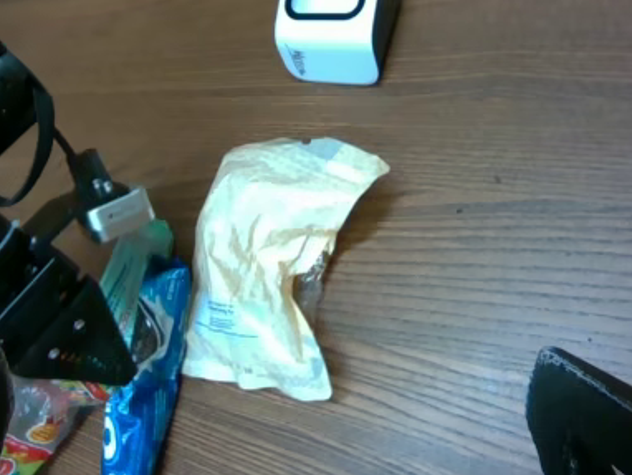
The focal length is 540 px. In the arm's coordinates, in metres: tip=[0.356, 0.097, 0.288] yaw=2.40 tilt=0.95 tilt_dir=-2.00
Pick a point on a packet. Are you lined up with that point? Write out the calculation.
Packet: at (292, 184)
Spot straight below the gripper: (452, 422)
Gap right in the picture ~ -0.086 m
Gap up in the picture ~ 0.161 m
Picture right, in the arm's axes = (cos(yaw), sin(yaw)) = (cos(2.40), sin(2.40)) = (-0.737, 0.675)
Picture up, in the arm's axes = (-sin(yaw), cos(yaw)) = (-0.675, -0.737)
Move = gap right * picture right + gap up * picture up = -0.086 * (-0.737, 0.675) + 0.161 * (-0.675, -0.737) = (-0.045, -0.177) m
New position = tip + move = (0.356, 0.097) + (-0.045, -0.177) = (0.311, -0.080) m
Length of the move = sqrt((-0.045)**2 + (-0.177)**2) = 0.183 m
Lined up (within 0.02 m)? 0.183 >= 0.02, so no
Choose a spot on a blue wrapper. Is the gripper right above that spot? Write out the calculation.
Blue wrapper: at (141, 407)
Spot straight below the gripper: (452, 422)
Gap right in the picture ~ -0.218 m
Gap up in the picture ~ 0.010 m
Picture right, in the arm's axes = (cos(yaw), sin(yaw)) = (cos(2.40), sin(2.40)) = (-0.737, 0.675)
Picture up, in the arm's axes = (-sin(yaw), cos(yaw)) = (-0.675, -0.737)
Move = gap right * picture right + gap up * picture up = -0.218 * (-0.737, 0.675) + 0.010 * (-0.675, -0.737) = (0.154, -0.155) m
New position = tip + move = (0.356, 0.097) + (0.154, -0.155) = (0.510, -0.058) m
Length of the move = sqrt(0.154**2 + (-0.155)**2) = 0.218 m
Lined up (within 0.02 m)? 0.218 >= 0.02, so no
